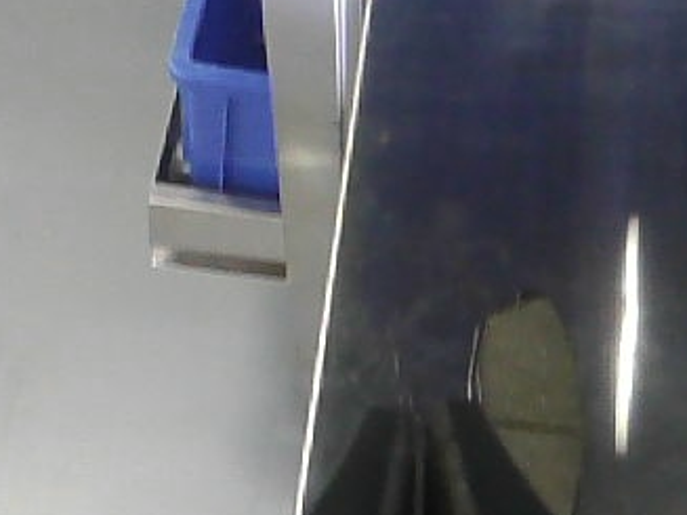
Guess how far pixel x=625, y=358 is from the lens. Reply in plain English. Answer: 0.34 meters or so.
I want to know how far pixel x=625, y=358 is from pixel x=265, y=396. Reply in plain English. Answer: Just about 0.92 meters.
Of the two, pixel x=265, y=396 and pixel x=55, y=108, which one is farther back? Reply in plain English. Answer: Pixel x=55, y=108, I'd say.
